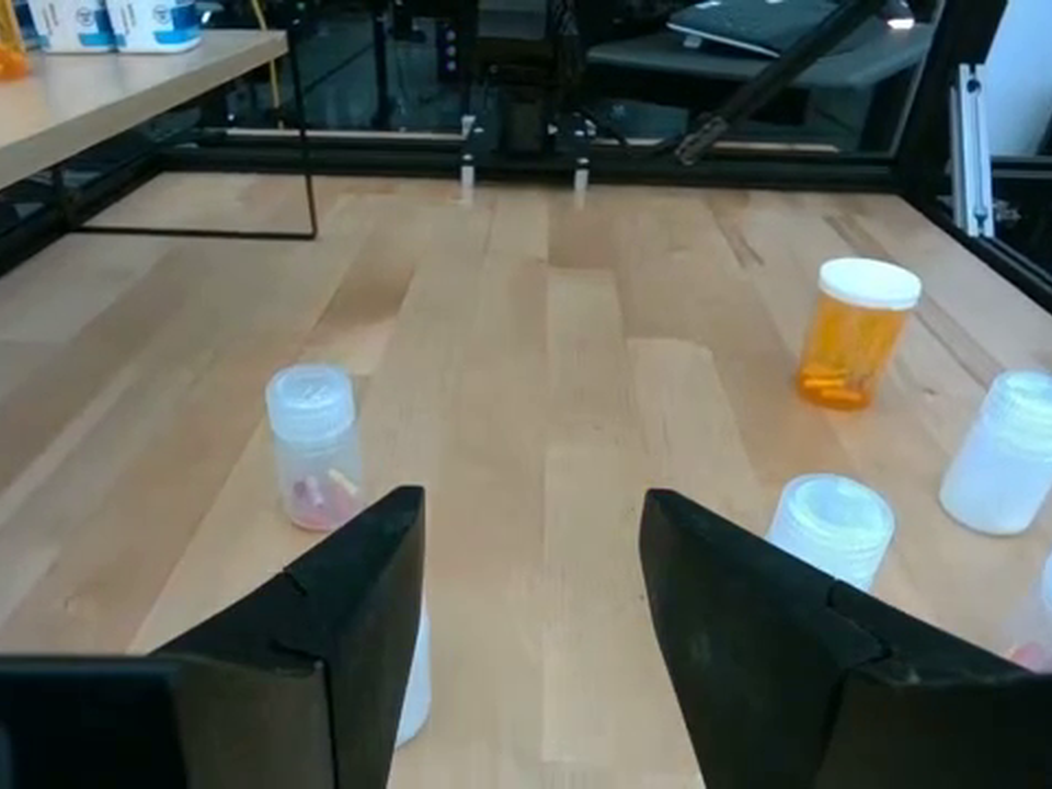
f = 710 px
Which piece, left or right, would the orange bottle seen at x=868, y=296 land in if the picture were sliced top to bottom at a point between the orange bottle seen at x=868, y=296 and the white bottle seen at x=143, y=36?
Right.
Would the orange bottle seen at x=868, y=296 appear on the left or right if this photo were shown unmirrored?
Right.
